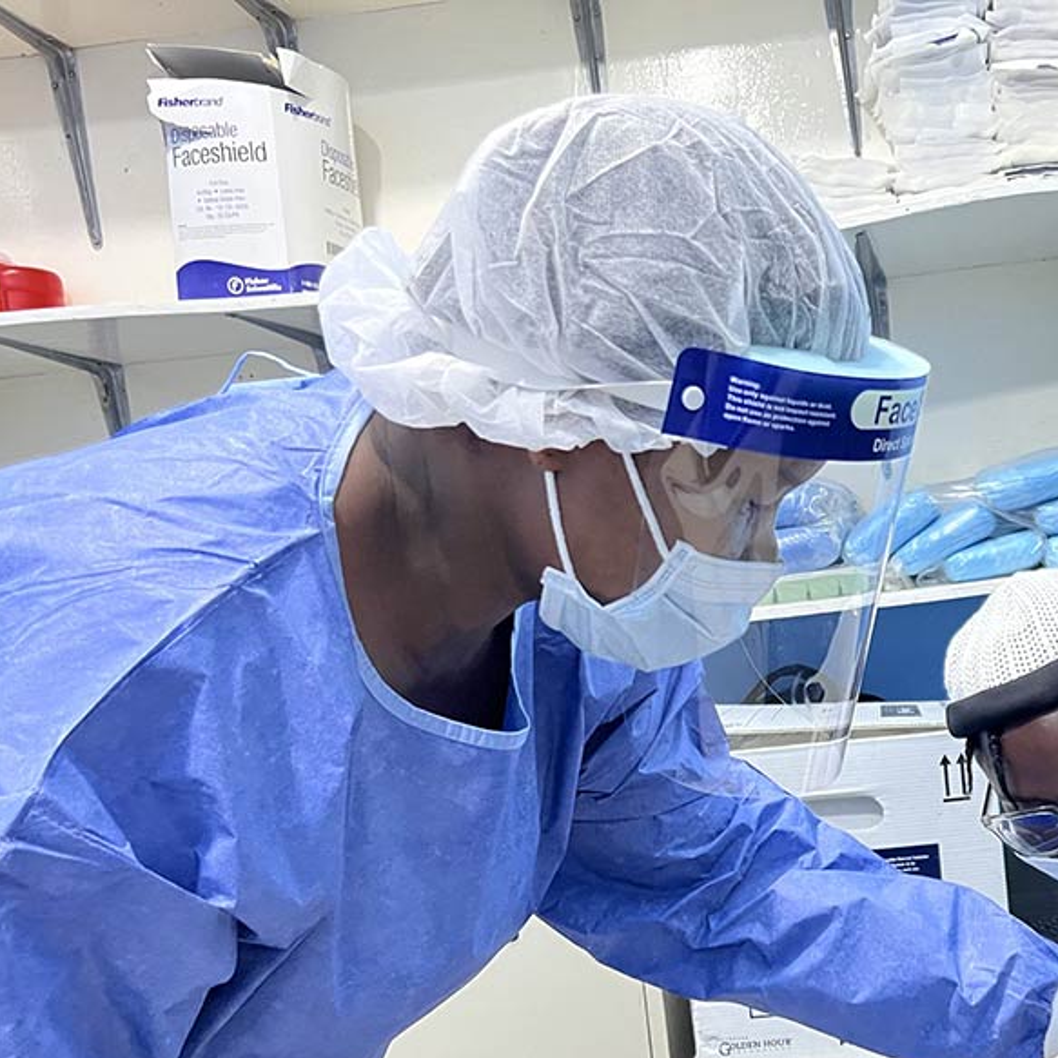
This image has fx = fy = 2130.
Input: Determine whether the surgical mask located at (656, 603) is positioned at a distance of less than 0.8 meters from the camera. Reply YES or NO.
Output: NO.
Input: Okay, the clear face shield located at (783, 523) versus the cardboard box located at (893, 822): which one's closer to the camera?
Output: clear face shield
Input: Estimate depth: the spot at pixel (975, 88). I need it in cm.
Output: 218.4
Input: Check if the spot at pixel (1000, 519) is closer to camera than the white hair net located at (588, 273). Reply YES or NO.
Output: NO.
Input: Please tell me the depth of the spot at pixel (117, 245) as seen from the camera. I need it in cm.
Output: 251.4
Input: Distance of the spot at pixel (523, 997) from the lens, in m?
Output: 2.167
